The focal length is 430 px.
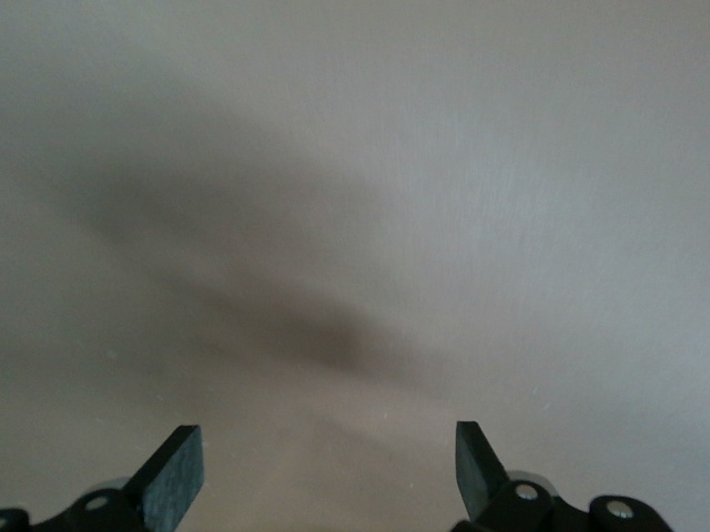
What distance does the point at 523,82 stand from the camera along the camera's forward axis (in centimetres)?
18.7

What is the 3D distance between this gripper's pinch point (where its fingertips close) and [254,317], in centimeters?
6.9

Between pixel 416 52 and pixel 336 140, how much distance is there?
0.164 feet

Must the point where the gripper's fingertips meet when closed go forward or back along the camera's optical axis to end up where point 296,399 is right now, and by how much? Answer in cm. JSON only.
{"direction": "forward", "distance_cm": 5.0}

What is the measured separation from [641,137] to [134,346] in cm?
25.6

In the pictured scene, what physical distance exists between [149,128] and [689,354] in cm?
28.3

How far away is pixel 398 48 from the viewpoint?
0.596ft

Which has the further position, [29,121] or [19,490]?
[19,490]

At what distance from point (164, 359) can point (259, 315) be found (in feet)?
0.168

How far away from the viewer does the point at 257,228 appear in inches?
7.68

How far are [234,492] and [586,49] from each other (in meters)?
0.272

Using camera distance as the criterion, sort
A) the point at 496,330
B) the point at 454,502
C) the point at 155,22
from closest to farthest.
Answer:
1. the point at 155,22
2. the point at 496,330
3. the point at 454,502

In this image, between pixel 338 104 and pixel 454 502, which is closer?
pixel 338 104

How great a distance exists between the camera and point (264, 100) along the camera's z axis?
0.183m

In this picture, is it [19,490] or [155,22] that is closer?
[155,22]

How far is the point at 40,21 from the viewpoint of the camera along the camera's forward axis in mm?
172

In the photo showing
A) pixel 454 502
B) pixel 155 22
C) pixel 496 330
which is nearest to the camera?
pixel 155 22

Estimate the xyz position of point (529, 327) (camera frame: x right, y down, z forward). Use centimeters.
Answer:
(8.5, 2.8, 21.2)

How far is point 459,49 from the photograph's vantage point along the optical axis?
7.20 inches

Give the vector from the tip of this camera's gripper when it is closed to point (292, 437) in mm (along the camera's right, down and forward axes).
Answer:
(-23, 23, 54)

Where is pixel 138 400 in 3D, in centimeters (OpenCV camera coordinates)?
(-10.8, 6.4, 21.0)

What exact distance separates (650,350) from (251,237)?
20.8 cm

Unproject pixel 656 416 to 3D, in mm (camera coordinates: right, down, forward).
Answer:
(159, 78, 227)

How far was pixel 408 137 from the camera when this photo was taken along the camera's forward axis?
0.190 metres

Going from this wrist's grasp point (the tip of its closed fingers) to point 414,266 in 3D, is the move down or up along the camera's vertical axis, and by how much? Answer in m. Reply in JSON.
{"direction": "up", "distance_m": 0.064}

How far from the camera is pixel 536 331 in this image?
0.213m

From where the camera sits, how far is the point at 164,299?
7.87 inches
